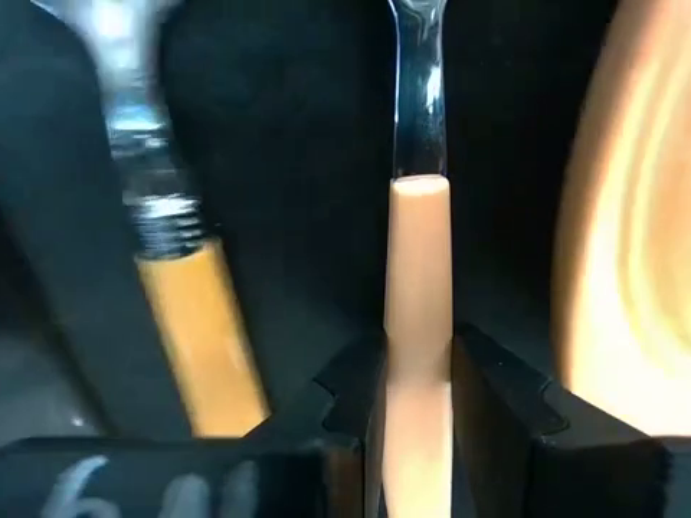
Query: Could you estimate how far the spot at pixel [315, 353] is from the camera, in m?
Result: I'd say 0.116 metres.
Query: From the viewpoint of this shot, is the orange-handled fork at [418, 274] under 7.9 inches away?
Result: Yes.
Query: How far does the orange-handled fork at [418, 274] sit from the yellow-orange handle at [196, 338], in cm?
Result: approx 4.8 centimetres
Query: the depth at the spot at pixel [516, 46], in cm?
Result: I'd estimate 8.0 centimetres.
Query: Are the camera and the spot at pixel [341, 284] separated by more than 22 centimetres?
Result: No.
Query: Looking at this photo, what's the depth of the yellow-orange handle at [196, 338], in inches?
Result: About 3.9 inches from the camera.
